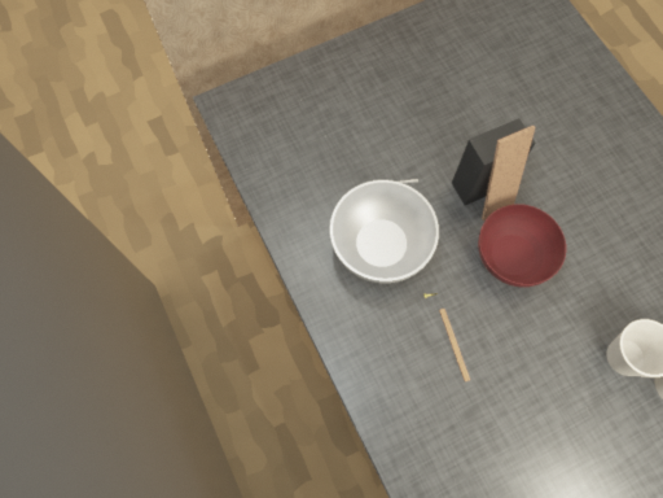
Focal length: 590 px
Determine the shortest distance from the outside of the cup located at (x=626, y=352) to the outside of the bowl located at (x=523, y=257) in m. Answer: 0.129 metres.
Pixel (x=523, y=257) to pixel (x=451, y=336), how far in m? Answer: 0.192 metres.
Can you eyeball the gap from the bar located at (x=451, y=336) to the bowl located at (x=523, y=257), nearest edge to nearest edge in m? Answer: 0.095 metres.
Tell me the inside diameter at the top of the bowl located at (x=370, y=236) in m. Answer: 0.171 metres.
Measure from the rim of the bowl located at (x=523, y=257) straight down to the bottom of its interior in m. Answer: 0.056 metres.
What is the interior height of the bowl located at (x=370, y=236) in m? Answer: 0.065 metres.
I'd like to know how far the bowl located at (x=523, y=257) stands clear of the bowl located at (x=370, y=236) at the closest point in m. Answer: 0.069 metres.
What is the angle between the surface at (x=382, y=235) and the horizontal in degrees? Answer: 0 deg.
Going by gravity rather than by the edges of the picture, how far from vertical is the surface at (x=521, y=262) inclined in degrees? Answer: 90 deg.
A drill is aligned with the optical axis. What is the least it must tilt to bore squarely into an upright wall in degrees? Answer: 70 deg.
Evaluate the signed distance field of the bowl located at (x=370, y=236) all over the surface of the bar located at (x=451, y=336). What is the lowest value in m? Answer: 0.076 metres.
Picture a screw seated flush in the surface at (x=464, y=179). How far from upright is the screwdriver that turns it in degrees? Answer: 90 deg.
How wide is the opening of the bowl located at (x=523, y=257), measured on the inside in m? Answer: 0.139 metres.
